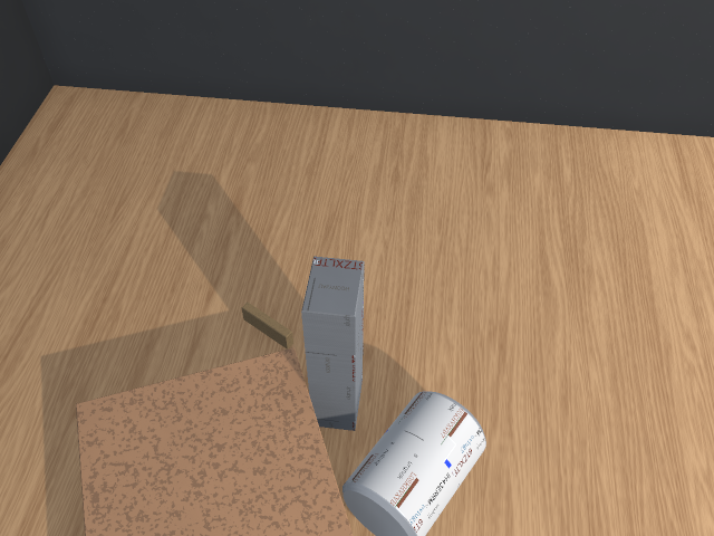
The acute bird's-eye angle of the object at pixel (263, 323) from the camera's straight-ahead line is 52 deg.
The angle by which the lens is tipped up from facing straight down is 40 deg.
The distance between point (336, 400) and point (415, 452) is 3.5 inches.
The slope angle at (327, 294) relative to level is 0 deg.
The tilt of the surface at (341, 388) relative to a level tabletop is 90 deg.
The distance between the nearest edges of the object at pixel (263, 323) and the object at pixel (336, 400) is 1.8 inches.
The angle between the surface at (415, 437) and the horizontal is 11 deg.
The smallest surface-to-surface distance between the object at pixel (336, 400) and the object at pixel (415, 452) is 1.3 inches.
